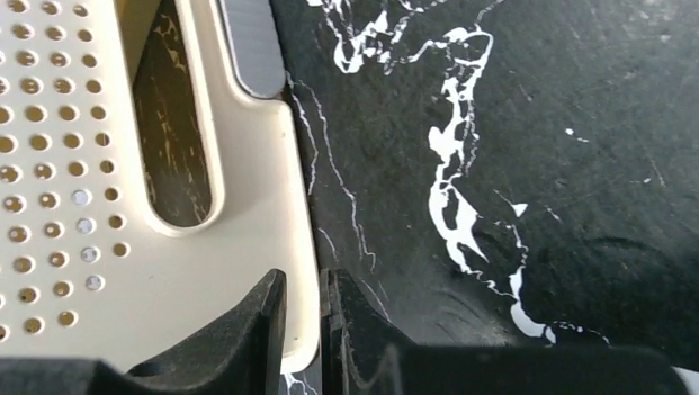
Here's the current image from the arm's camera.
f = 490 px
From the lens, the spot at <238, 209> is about 190 mm away.
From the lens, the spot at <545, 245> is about 115 mm away.
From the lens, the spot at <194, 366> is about 71 mm away.
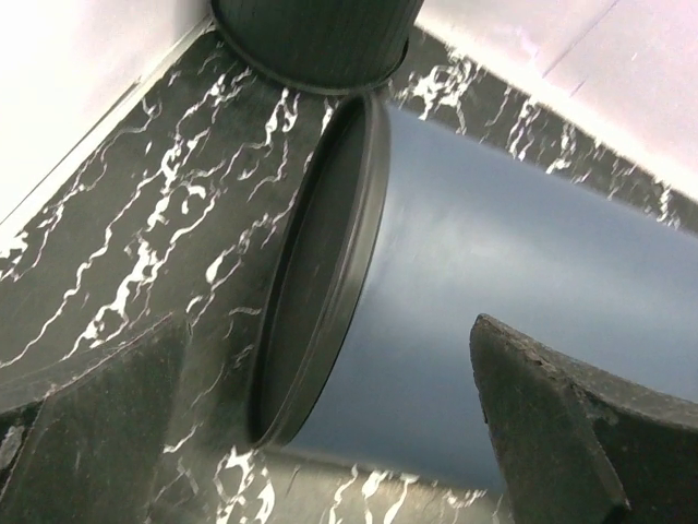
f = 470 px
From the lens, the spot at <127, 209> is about 406 mm away.
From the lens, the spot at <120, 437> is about 98 mm away.
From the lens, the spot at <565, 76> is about 615 mm away.
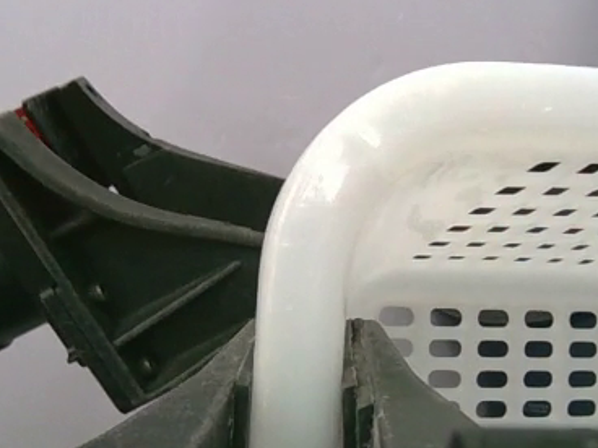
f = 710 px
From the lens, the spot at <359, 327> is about 133 mm away.
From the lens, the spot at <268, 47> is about 614 mm away.
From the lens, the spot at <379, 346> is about 119 mm away.
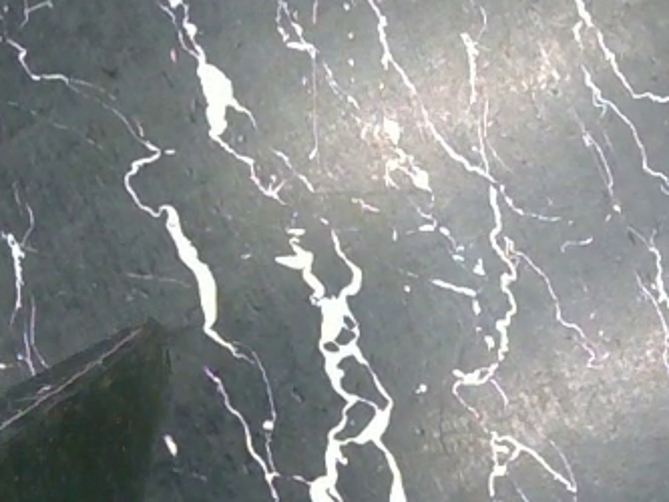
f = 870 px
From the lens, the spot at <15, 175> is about 339 mm away.
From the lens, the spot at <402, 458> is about 341 mm away.
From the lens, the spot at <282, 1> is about 339 mm away.
